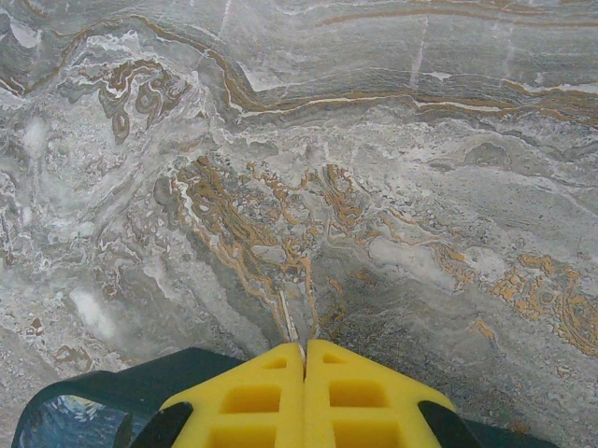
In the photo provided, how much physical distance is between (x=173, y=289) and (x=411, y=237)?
0.115 m

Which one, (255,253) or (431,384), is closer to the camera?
(431,384)

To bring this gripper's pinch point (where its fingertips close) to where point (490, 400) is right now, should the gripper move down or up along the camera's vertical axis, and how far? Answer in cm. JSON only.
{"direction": "down", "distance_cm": 3.5}

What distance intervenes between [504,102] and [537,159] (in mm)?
30

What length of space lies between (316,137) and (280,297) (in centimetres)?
7.8

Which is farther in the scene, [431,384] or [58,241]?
[58,241]

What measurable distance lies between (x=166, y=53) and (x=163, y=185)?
76 millimetres

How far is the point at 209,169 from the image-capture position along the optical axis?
0.184 meters

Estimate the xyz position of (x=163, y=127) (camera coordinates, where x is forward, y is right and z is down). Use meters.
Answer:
(0.194, -0.073, -0.052)

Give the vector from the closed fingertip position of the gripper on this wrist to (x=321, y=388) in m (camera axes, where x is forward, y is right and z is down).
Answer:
(-0.025, 0.003, -0.004)

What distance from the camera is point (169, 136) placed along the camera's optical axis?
192 mm

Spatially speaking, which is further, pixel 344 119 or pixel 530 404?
pixel 344 119

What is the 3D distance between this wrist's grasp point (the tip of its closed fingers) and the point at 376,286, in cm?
7.4

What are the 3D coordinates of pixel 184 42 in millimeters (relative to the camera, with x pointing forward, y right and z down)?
(200, -64, -101)

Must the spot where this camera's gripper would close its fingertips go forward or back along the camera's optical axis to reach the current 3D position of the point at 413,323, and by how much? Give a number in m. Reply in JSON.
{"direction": "forward", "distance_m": 0.061}

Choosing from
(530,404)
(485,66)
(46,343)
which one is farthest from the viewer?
(46,343)

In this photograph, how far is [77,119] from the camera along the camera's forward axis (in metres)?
0.206

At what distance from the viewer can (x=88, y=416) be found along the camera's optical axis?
9.6cm

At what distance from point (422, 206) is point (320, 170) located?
0.162ft

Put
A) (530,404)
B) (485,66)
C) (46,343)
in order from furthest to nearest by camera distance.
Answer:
1. (46,343)
2. (485,66)
3. (530,404)

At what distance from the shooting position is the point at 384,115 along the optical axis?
0.172m

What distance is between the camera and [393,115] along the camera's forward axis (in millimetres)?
171

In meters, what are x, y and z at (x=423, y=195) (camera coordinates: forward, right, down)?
(0.162, 0.055, -0.013)

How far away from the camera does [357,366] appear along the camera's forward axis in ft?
0.251

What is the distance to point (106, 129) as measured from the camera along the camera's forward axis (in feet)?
0.658

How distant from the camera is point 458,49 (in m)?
0.170

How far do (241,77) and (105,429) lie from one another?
0.535ft
